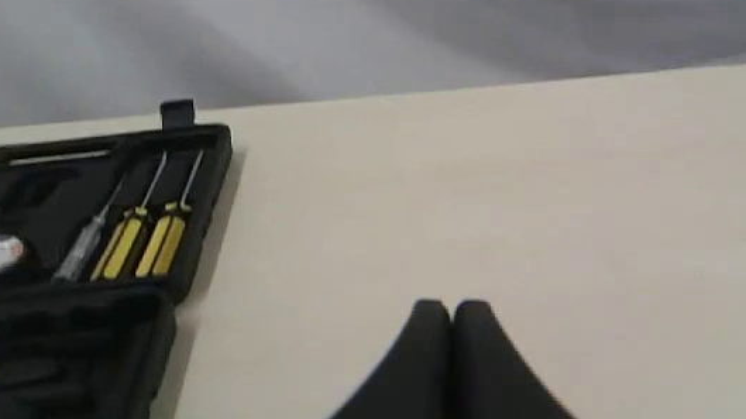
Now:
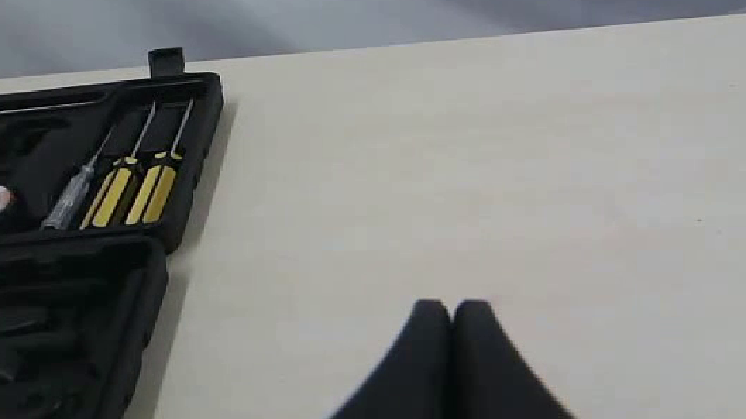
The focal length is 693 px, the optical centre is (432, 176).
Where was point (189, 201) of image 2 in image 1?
[198, 251]
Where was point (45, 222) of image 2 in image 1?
[56, 273]
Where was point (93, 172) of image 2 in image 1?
[104, 223]
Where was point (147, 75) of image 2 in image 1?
[158, 126]
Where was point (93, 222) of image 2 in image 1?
[104, 273]
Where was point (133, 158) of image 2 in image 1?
[143, 209]
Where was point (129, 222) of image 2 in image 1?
[139, 273]
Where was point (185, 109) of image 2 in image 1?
[195, 159]
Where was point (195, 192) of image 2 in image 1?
[204, 242]
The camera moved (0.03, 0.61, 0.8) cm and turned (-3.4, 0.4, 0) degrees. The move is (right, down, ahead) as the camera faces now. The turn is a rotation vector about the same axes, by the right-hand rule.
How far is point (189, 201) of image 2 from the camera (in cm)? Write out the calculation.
Match in image 1: (198, 251)
Lens distortion: small
Without the rotation = (198, 251) rotated by (3.4, -0.4, 0) degrees = (194, 210)
Disparity in y = 210 - 201 = 9 px, too small to triangulate
Depth by eye: about 45.8 cm
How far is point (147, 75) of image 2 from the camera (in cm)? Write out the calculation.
Match in image 1: (158, 126)
Lens distortion: small
Without the rotation = (158, 126) rotated by (3.4, -0.4, 0) degrees = (151, 84)
Disparity in y = 84 - 75 = 9 px, too small to triangulate
Depth by eye: about 66.4 cm
